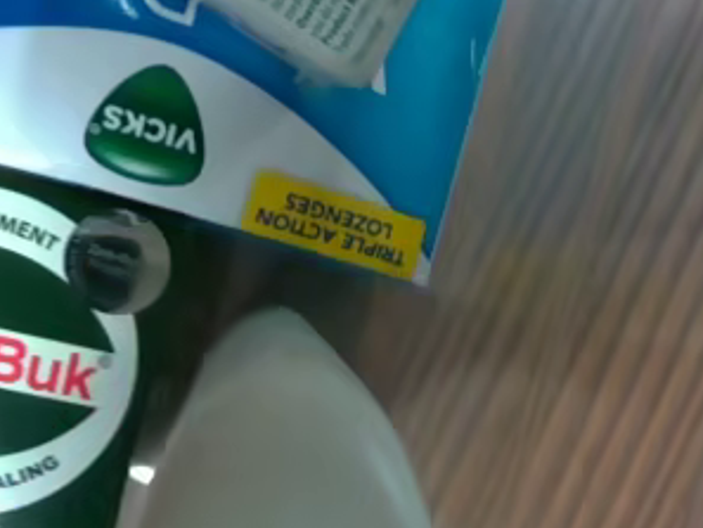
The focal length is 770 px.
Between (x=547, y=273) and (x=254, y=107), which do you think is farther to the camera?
(x=547, y=273)

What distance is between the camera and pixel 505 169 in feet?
0.601

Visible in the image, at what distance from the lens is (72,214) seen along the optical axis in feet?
0.412

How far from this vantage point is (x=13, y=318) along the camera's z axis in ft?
0.402

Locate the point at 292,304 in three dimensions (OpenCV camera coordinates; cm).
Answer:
(-1.3, 0.9, 16.9)

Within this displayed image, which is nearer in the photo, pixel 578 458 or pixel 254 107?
pixel 254 107

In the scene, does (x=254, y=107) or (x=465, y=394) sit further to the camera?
(x=465, y=394)

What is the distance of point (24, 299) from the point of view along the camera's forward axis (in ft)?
0.404

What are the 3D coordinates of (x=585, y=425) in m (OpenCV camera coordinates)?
(0.058, 0.040, 0.193)

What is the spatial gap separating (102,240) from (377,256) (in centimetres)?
4.9

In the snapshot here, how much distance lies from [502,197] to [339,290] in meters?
0.044

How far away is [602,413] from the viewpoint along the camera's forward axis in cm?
19.4

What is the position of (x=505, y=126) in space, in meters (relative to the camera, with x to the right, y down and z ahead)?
(0.035, -0.031, 0.183)

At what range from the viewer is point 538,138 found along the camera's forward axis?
185 millimetres

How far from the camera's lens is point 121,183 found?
12.6cm

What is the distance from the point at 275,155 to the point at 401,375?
68 mm

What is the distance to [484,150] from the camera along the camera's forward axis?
0.181 metres

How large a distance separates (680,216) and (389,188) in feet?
0.308

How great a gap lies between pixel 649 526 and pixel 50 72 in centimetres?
17.8

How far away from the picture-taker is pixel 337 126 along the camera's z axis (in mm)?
135

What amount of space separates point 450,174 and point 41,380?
81 mm
